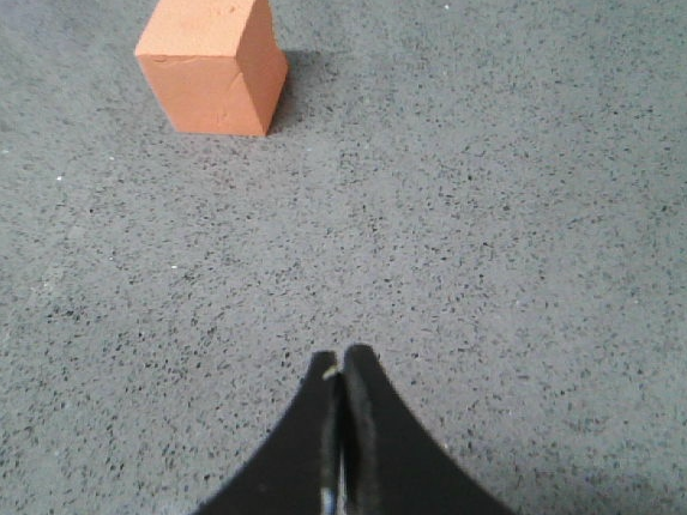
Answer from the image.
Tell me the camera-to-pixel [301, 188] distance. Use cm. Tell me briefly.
Depth: 33.2 cm.
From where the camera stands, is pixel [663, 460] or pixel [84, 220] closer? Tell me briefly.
The nearer one is pixel [663, 460].
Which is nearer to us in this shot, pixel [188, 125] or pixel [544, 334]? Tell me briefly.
Closer: pixel [544, 334]
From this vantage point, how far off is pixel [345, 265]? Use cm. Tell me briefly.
29.7 cm, roughly.
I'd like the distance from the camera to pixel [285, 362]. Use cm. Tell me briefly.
It's 27.3 cm away.
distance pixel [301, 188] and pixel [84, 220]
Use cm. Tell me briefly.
Estimated: 13.1 cm.
